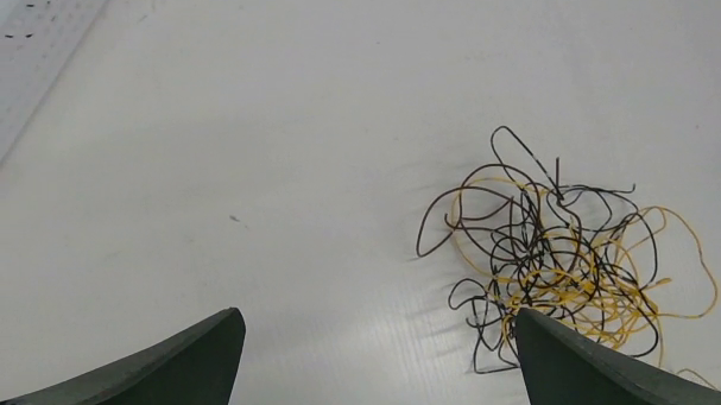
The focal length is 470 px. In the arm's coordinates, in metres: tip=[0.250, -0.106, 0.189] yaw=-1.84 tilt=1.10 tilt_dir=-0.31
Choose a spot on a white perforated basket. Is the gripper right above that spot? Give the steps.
White perforated basket: pixel (49, 8)
Going straight down, the gripper lands at: (345, 352)
Offset right in the picture ≈ -0.220 m
Offset up in the picture ≈ 0.252 m
Picture right, in the arm's axes = (cos(yaw), sin(yaw)) = (cos(-1.84), sin(-1.84)) = (-0.266, -0.964)
Picture up, in the arm's axes = (-sin(yaw), cos(yaw)) = (0.964, -0.266)
Move = offset right × picture right + offset up × picture up = -0.220 × (-0.266, -0.964) + 0.252 × (0.964, -0.266) = (0.301, 0.145) m
Goal = tip + move = (0.250, -0.106) + (0.301, 0.145) = (0.551, 0.039) m
Length of the move = √(0.301² + 0.145²) = 0.334 m
Lined up (within 0.02 m)? 0.334 ≥ 0.02, so no
